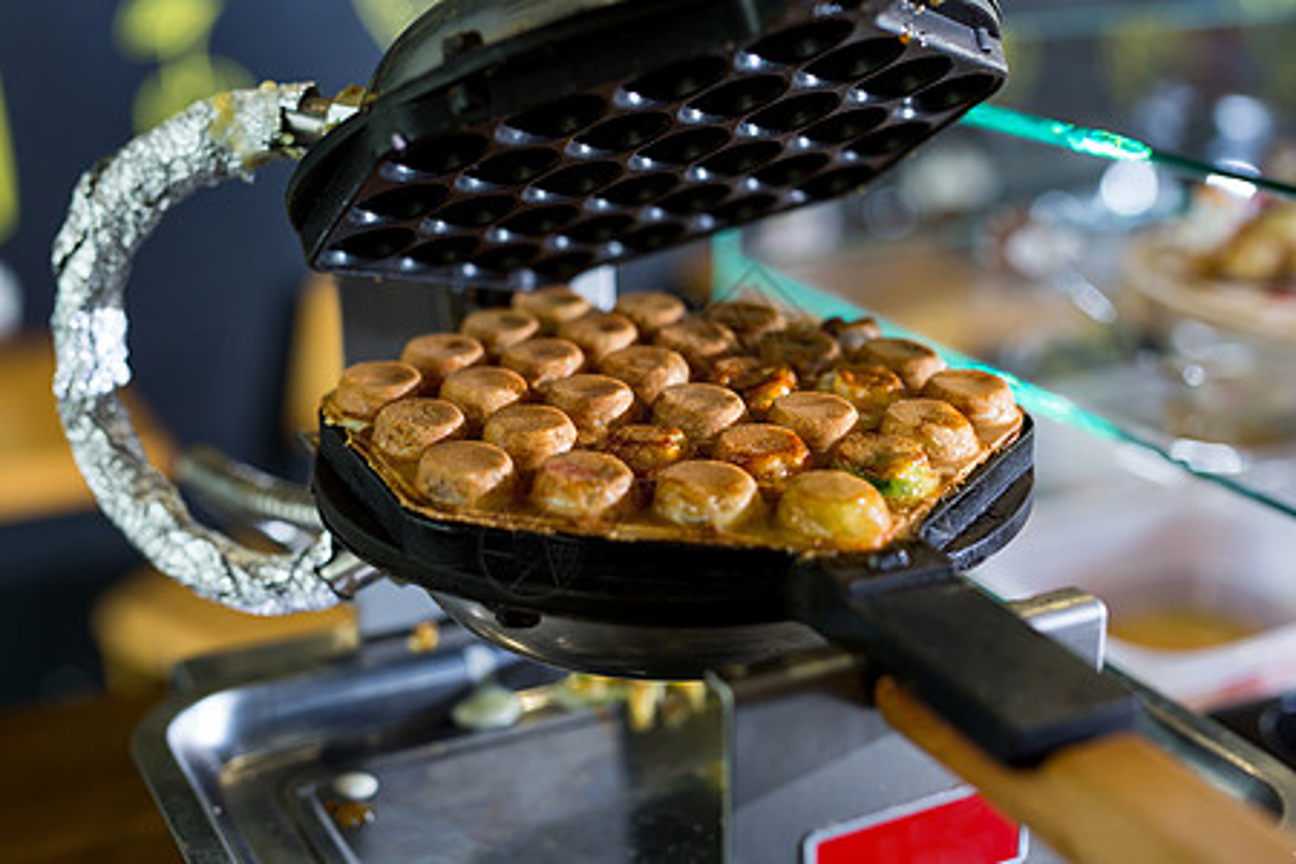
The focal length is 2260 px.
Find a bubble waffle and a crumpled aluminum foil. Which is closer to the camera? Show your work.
Bubble waffle: at (692, 439), depth ~ 60.5 cm
Crumpled aluminum foil: at (105, 344), depth ~ 71.3 cm
Comparison: 60.5 < 71.3
Closer: bubble waffle
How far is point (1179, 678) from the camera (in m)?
0.910
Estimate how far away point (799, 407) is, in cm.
61.2
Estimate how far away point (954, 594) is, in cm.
52.4
